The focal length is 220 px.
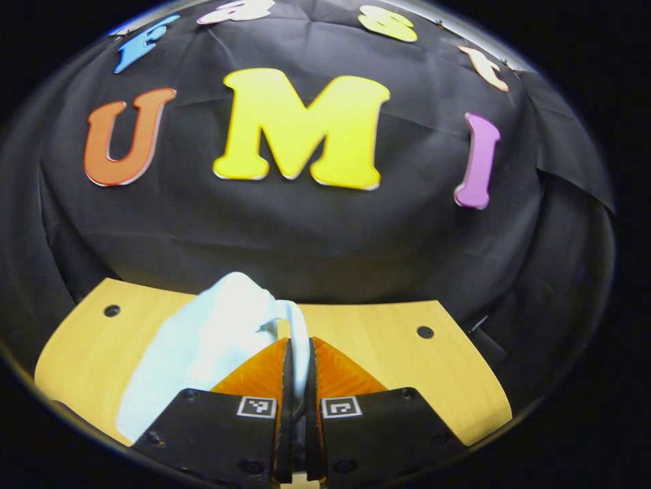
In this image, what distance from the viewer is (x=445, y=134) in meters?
0.390

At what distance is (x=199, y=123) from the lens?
0.318 meters

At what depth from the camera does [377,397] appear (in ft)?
0.204

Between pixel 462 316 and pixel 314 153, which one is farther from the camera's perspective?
pixel 462 316

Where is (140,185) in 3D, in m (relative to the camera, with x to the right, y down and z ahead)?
(-0.423, -0.161, 0.341)

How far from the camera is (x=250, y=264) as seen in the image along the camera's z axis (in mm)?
465

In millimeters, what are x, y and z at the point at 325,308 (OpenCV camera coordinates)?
(3, 191, 542)

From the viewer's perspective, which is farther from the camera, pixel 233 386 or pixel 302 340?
pixel 302 340

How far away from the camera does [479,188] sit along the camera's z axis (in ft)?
1.492

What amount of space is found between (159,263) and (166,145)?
331 mm

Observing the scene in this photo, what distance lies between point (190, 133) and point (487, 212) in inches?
30.80

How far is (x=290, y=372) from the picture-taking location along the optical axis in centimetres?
9.8

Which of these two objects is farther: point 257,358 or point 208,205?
point 208,205

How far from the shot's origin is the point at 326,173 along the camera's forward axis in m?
0.401

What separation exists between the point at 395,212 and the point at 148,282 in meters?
0.684

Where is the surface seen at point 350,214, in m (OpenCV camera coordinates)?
(0.054, -0.070, 0.445)

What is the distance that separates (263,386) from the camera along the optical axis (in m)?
0.074

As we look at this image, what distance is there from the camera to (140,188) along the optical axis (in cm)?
34.4

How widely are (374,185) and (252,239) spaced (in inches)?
11.29

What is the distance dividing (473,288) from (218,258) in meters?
0.803

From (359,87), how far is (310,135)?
6.64 inches

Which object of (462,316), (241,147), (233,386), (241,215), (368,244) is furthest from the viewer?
(462,316)

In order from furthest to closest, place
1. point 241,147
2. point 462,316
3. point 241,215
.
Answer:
point 462,316, point 241,215, point 241,147
